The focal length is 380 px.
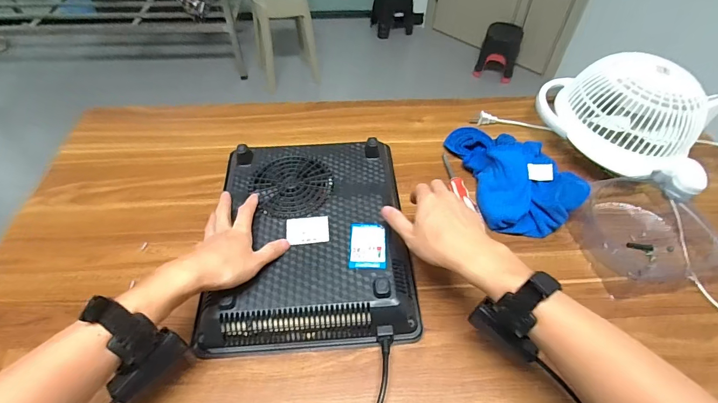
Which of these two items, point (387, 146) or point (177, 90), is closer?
point (387, 146)

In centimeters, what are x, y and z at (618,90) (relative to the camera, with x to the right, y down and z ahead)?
(41.3, -17.6, 59.5)

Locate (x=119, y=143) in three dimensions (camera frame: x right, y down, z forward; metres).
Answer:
(-0.405, -0.098, 0.642)

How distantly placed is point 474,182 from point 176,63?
2018 mm

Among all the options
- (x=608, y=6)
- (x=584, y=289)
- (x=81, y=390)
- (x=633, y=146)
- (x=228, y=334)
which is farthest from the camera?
(x=608, y=6)

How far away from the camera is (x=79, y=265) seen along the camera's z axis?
1.742 ft

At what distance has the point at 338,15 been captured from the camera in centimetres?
242.6

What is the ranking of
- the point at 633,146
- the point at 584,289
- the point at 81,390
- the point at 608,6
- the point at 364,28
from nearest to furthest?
the point at 81,390
the point at 584,289
the point at 633,146
the point at 608,6
the point at 364,28

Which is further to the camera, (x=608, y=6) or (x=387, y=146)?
(x=608, y=6)

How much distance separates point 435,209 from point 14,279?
0.566 m

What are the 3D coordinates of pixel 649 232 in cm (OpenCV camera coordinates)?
(44.7, 4.8, 57.6)

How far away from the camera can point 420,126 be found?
0.719m

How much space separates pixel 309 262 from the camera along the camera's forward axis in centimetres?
47.4

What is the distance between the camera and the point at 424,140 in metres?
0.697

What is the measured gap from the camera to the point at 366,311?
440 mm

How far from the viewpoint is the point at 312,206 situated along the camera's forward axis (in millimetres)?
534

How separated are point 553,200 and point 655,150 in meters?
0.236

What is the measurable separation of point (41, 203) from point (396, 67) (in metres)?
2.281

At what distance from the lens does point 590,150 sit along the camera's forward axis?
2.059ft

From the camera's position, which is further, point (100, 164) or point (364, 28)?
point (364, 28)

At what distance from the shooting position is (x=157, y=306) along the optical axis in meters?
0.347

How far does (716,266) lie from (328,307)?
539 mm

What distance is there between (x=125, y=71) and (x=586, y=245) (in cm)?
233.7
